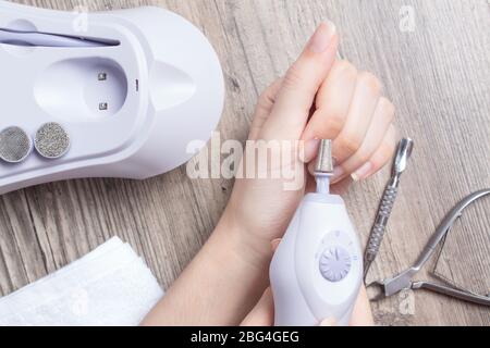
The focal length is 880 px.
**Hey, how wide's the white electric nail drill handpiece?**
About 48 mm.

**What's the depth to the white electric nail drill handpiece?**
493 mm or so.

